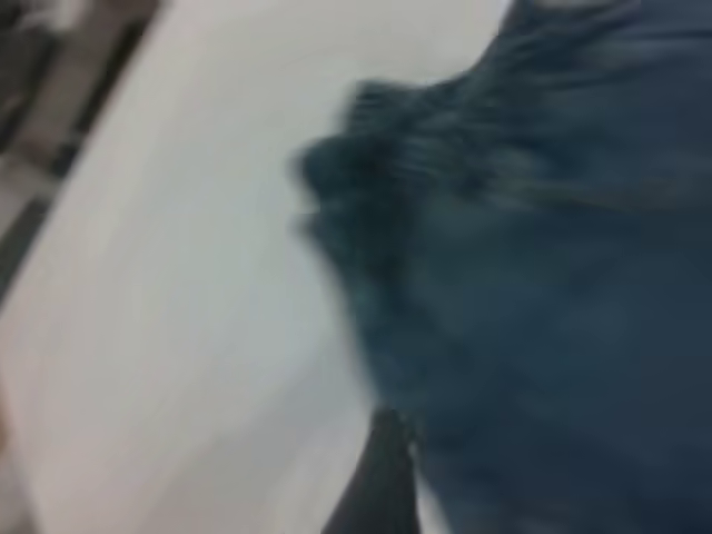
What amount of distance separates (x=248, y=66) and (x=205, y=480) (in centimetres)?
32.0

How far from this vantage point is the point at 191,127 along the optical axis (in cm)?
58.8

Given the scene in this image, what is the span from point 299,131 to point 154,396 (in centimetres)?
22.1

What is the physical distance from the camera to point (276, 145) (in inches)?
19.01

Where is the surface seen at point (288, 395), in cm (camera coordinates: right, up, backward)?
(-3.6, -7.1, -39.8)

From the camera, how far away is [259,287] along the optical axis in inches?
17.63

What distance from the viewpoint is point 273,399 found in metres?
0.407

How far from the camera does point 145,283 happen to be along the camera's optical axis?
56.3 cm

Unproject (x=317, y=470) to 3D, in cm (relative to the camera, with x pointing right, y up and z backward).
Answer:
(-1.7, -10.5, -36.5)

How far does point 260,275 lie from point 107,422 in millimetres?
199

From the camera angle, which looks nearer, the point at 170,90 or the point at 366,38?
the point at 366,38

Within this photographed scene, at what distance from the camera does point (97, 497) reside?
20.41 inches

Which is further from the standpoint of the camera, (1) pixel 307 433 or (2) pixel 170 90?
(2) pixel 170 90

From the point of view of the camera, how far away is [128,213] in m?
0.624

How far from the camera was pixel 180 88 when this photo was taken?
62.6cm

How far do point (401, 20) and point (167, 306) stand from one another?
27.2 cm

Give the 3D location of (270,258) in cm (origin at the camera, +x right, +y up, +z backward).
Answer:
(-5.2, 1.0, -44.7)

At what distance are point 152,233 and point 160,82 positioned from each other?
0.556 ft

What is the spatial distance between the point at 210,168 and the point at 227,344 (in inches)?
6.29

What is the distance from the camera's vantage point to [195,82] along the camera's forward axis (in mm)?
609
